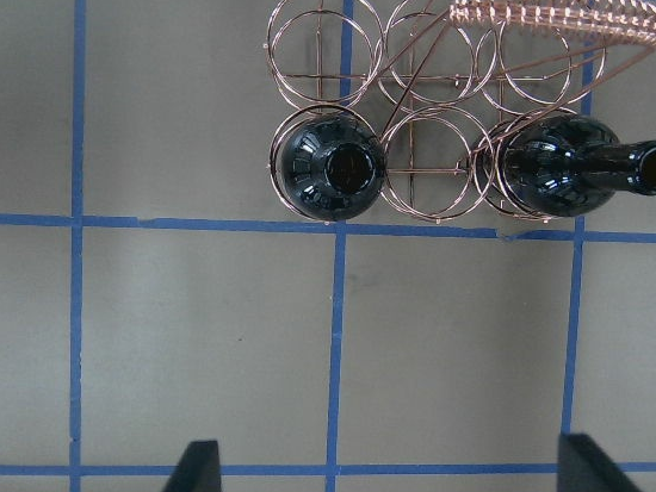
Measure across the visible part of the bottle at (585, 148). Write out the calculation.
Actual size ≈ 6.3 cm
Edges: (577, 116), (601, 204)
Size in pixels = √((601 - 577)² + (204 - 116)²) = 91 px
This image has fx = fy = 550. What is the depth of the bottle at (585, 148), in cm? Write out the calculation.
Depth = focal length × actual size / size in pixels = 550 × 6.3 / 91 = 38.1 cm
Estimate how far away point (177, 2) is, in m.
0.502
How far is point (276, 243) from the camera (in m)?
0.525
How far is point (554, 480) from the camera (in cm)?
56.5
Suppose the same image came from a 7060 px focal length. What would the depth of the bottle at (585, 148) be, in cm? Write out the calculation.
Depth = focal length × actual size / size in pixels = 7060 × 6.3 / 91 = 488.8 cm
